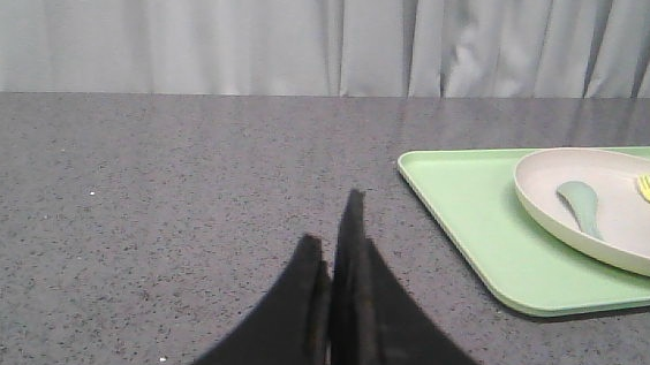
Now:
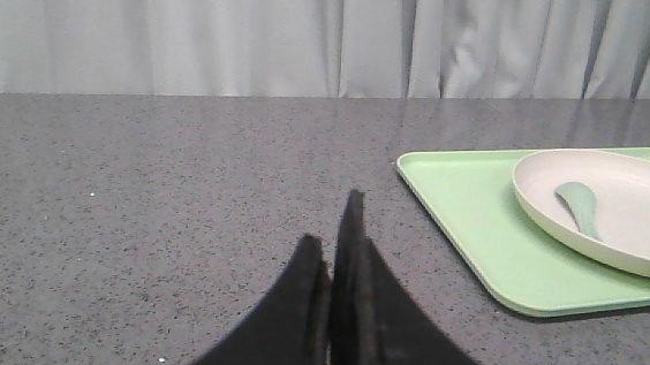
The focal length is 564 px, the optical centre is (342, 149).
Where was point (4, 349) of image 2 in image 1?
[4, 348]
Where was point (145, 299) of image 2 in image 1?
[146, 299]
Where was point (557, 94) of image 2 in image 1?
[558, 94]
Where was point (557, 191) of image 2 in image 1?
[558, 191]
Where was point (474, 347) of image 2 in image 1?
[475, 346]
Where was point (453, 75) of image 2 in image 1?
[454, 74]
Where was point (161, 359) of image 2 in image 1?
[162, 359]
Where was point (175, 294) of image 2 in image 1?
[176, 293]
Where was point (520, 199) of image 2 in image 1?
[521, 198]
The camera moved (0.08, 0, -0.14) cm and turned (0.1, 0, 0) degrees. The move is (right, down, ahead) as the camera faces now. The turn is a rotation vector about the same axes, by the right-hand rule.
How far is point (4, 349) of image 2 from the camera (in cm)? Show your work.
Same point in image 1: (4, 348)
Lens distortion: small
With the camera's turn undone = (4, 348) rotated by (-0.1, 0, 0) degrees = (4, 349)
Disparity in x = 4 - 4 = 0 px, too small to triangulate
Depth ≈ 33.9 cm
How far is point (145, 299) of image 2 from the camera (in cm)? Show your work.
Same point in image 1: (146, 299)
Lens distortion: small
With the camera's turn undone = (146, 299) rotated by (-0.1, 0, 0) degrees = (146, 300)
Disparity in x = 146 - 145 = 1 px, too small to triangulate
Depth ≈ 39.0 cm
